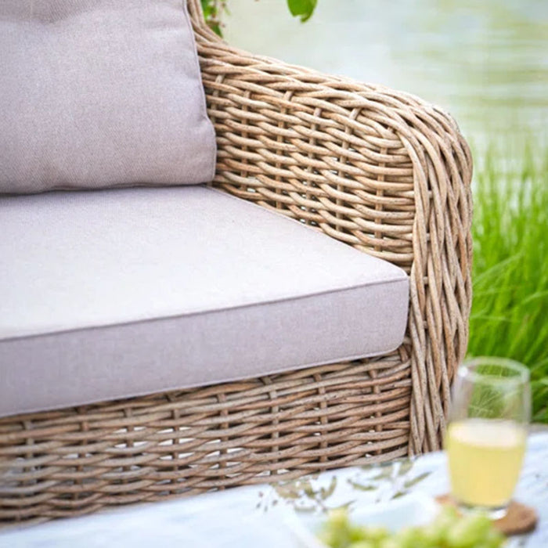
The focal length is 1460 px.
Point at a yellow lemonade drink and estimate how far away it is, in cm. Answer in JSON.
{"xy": [484, 460], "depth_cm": 124.3}
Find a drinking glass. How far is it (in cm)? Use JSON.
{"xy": [487, 433], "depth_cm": 125.4}
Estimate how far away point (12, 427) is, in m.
1.666
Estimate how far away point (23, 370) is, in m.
1.615
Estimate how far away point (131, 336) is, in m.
1.664
